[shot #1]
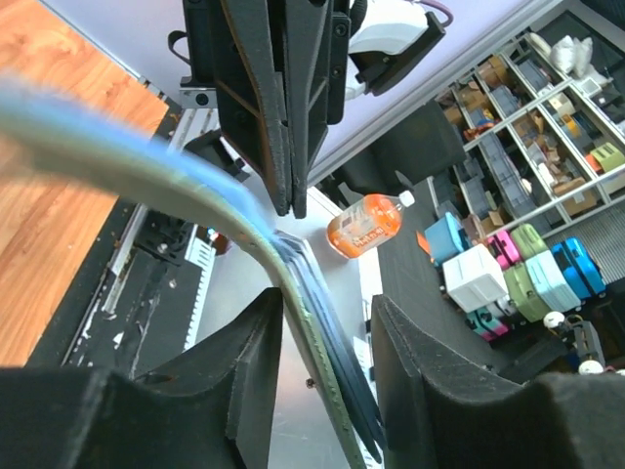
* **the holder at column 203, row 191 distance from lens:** 112 millimeters
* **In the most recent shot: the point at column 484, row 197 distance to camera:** 4900 millimeters
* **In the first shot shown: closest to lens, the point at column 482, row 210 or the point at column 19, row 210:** the point at column 19, row 210
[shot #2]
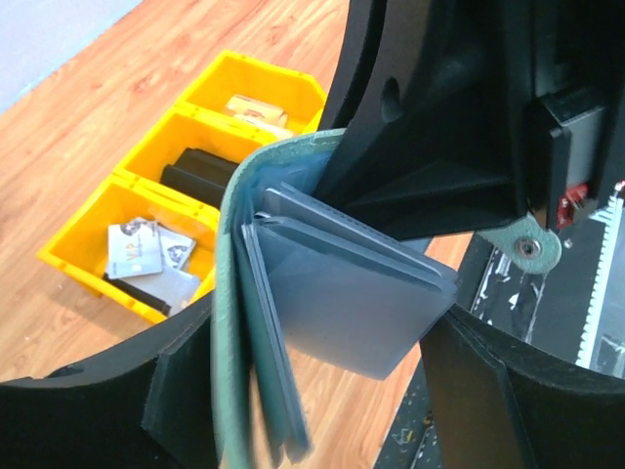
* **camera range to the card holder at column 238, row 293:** 102 millimeters
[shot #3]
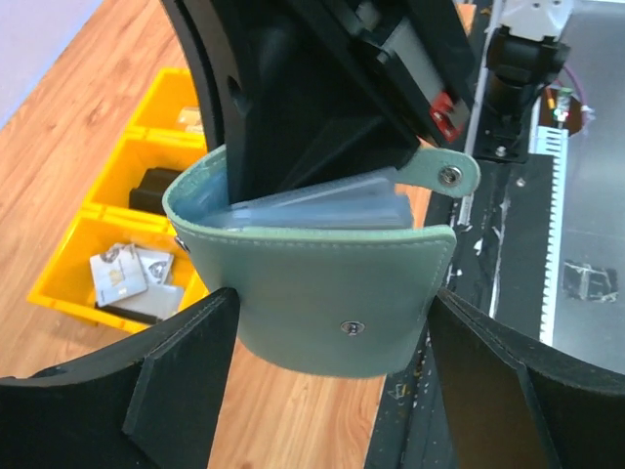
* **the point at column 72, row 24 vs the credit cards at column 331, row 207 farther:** the point at column 72, row 24
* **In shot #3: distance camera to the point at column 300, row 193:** 131 millimeters
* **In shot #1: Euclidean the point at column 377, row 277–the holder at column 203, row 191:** 960 millimeters
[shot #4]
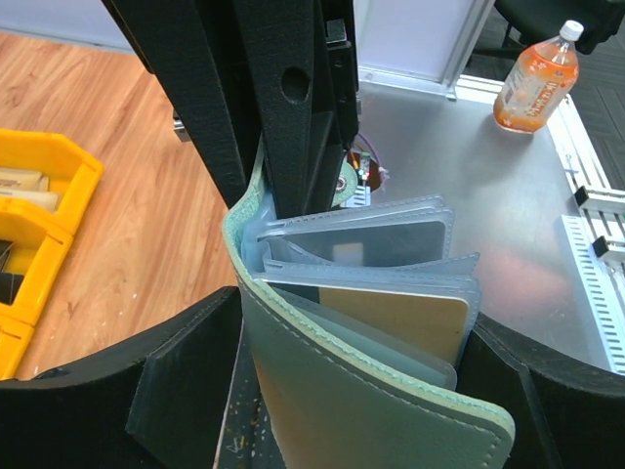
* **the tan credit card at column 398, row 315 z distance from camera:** 97 millimeters
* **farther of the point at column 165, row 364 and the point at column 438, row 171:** the point at column 438, row 171
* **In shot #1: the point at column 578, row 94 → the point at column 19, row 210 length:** 5536 millimeters
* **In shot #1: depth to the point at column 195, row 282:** 599 millimeters
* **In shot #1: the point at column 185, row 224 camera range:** 618 millimeters
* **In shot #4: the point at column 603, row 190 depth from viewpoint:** 714 millimeters
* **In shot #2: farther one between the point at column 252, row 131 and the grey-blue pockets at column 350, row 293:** the point at column 252, row 131
